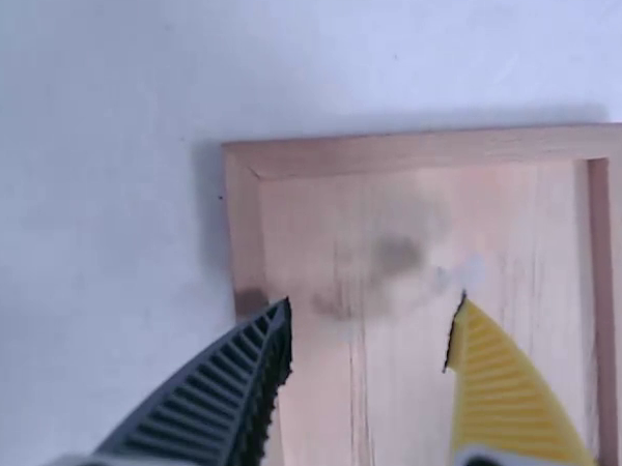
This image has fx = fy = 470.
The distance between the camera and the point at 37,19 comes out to 123mm.
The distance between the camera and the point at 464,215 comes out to 141mm.
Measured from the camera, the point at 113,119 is 126mm away.
